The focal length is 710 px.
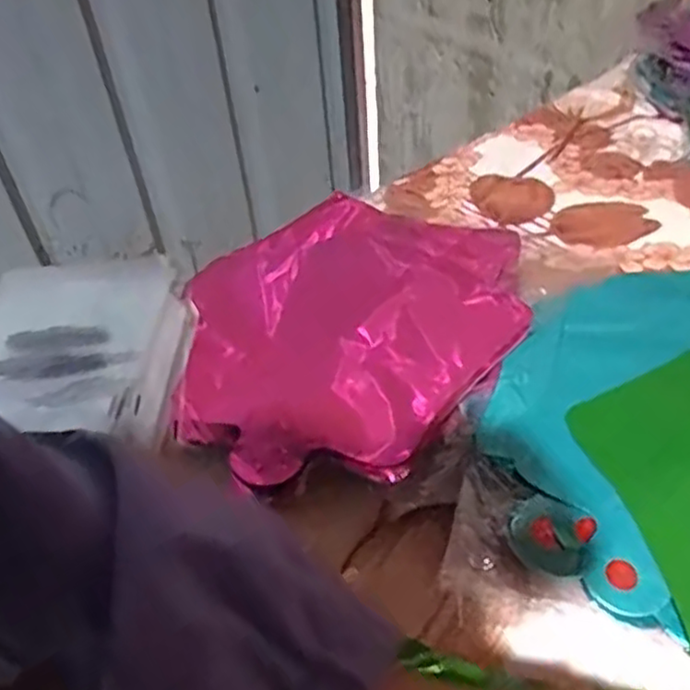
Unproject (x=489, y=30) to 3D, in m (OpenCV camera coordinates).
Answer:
(0.241, -0.525, 1.181)

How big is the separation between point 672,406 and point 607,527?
4.05 inches

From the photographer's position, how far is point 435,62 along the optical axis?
51.62 inches

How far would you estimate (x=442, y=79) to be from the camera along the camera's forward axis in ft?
4.359

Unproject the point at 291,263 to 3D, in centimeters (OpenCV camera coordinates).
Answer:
(-4.1, -6.3, 54.5)

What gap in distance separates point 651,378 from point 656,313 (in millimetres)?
60

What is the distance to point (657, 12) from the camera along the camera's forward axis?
80.7cm

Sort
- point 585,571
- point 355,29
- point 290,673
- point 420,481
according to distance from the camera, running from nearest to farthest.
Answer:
point 290,673 < point 585,571 < point 420,481 < point 355,29

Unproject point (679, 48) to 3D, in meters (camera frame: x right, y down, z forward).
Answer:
(0.341, -0.302, 0.719)

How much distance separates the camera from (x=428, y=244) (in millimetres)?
564

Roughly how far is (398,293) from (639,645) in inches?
10.62

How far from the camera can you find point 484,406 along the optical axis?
17.25 inches

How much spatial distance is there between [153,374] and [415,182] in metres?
0.342

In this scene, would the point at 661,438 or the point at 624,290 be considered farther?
the point at 624,290

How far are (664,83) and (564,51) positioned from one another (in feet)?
1.117

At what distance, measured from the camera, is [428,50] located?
1294mm

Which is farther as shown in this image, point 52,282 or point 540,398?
point 52,282

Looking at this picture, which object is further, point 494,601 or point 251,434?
point 251,434

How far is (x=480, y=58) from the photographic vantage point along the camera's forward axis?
1.255m

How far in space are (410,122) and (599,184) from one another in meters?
0.892

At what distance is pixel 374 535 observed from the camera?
0.407m

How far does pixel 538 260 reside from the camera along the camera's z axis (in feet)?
1.864

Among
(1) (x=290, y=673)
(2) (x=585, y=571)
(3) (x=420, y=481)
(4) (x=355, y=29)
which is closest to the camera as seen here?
(1) (x=290, y=673)
